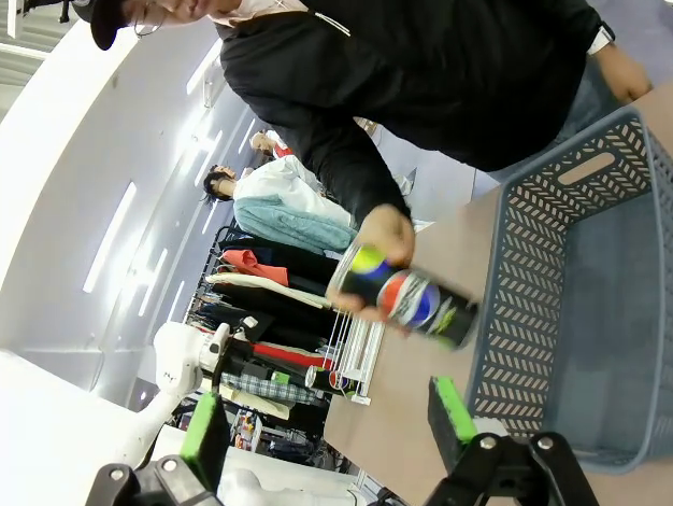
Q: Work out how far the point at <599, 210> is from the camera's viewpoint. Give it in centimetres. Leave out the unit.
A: 42.7
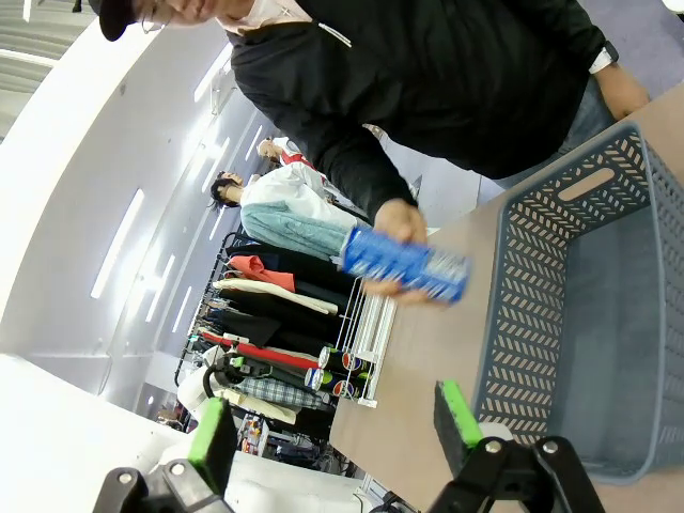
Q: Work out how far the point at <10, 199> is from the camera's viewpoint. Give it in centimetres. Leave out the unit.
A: 170.0
